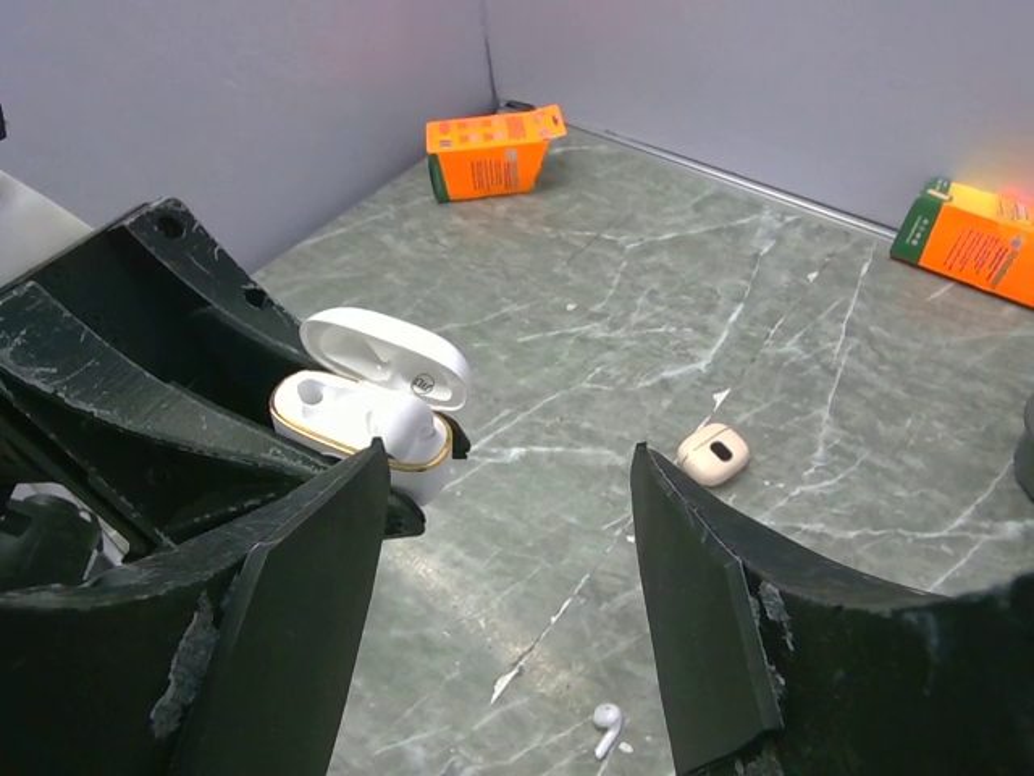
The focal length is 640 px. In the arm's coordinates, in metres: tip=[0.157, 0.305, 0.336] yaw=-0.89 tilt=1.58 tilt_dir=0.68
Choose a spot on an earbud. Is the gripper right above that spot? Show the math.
Earbud: at (608, 718)
Spot straight below the gripper: (572, 747)
Offset right in the image ≈ 0.023 m
Offset up in the image ≈ 0.016 m
Image right, in the arm's axes = (cos(yaw), sin(yaw)) = (cos(-0.89), sin(-0.89)) = (0.629, -0.777)
Image up, in the arm's axes = (-sin(yaw), cos(yaw)) = (0.777, 0.629)
Move = offset right × image right + offset up × image up = 0.023 × (0.629, -0.777) + 0.016 × (0.777, 0.629) = (0.027, -0.008) m
New position = tip + move = (0.157, 0.305) + (0.027, -0.008) = (0.184, 0.297) m
Length of the move = √(0.027² + (-0.008)²) = 0.028 m
Lined up (within 0.02 m)? 0.028 ≥ 0.02, so no
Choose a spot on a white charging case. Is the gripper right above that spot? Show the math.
White charging case: at (396, 375)
Spot straight below the gripper: (572, 747)
Offset right in the image ≈ -0.035 m
Offset up in the image ≈ 0.039 m
Image right, in the arm's axes = (cos(yaw), sin(yaw)) = (cos(-0.89), sin(-0.89)) = (0.629, -0.777)
Image up, in the arm's axes = (-sin(yaw), cos(yaw)) = (0.777, 0.629)
Move = offset right × image right + offset up × image up = -0.035 × (0.629, -0.777) + 0.039 × (0.777, 0.629) = (0.008, 0.052) m
New position = tip + move = (0.157, 0.305) + (0.008, 0.052) = (0.165, 0.357) m
Length of the move = √(0.008² + 0.052²) = 0.053 m
Lined up (within 0.02 m)? 0.053 ≥ 0.02, so no
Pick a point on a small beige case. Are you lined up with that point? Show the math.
Small beige case: at (716, 453)
Spot straight below the gripper: (572, 747)
Offset right in the image ≈ 0.121 m
Offset up in the image ≈ 0.200 m
Image right, in the arm's axes = (cos(yaw), sin(yaw)) = (cos(-0.89), sin(-0.89)) = (0.629, -0.777)
Image up, in the arm's axes = (-sin(yaw), cos(yaw)) = (0.777, 0.629)
Move = offset right × image right + offset up × image up = 0.121 × (0.629, -0.777) + 0.200 × (0.777, 0.629) = (0.232, 0.032) m
New position = tip + move = (0.157, 0.305) + (0.232, 0.032) = (0.389, 0.337) m
Length of the move = √(0.232² + 0.032²) = 0.234 m
Lined up (within 0.02 m)? 0.234 ≥ 0.02, so no
